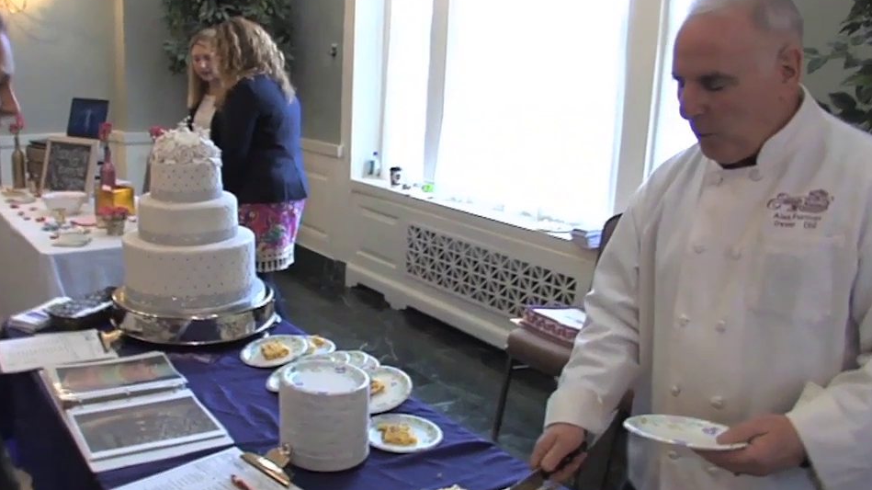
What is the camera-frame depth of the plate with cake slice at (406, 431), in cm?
147.8
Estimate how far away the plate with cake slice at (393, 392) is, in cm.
166.0
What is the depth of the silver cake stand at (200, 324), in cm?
187.9
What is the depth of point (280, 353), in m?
1.848
